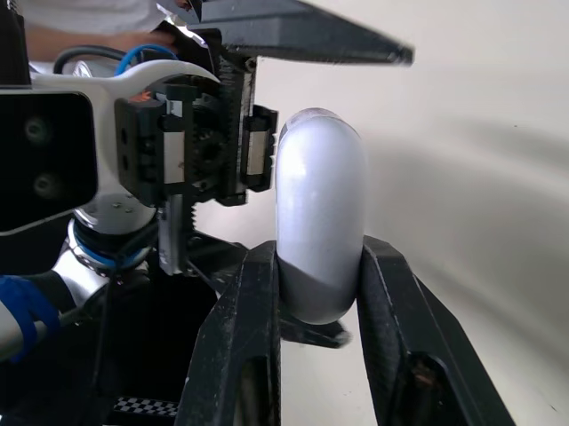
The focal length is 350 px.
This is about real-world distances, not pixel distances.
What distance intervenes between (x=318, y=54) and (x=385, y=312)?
61 millimetres

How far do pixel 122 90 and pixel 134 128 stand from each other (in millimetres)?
26

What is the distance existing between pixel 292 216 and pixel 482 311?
172 mm

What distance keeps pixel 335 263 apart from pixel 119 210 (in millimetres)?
212

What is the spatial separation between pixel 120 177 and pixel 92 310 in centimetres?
22.2

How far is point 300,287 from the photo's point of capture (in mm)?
79

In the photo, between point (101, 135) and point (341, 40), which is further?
point (101, 135)

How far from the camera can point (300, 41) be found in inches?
3.28

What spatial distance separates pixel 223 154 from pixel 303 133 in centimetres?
7.2

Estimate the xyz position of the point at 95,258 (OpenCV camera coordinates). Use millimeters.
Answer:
(-149, 35, 271)

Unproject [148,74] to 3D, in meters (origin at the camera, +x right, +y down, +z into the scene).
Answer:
(-0.057, -0.058, 0.143)

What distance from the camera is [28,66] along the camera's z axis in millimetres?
110

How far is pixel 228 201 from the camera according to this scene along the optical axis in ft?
0.502

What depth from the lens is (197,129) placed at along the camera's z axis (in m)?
0.132

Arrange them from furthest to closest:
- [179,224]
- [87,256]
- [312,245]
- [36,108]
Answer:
[87,256] → [179,224] → [36,108] → [312,245]

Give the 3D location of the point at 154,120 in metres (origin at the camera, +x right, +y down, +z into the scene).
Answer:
(-0.045, -0.032, 0.118)

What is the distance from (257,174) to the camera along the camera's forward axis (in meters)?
0.153

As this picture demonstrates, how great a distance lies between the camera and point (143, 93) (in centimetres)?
13.6

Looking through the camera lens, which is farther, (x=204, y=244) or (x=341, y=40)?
(x=204, y=244)

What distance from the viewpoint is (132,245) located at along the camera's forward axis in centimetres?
27.1

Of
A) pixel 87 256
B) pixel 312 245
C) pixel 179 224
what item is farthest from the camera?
pixel 87 256

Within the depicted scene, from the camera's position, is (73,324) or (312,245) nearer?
(312,245)

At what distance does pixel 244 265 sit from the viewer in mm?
77
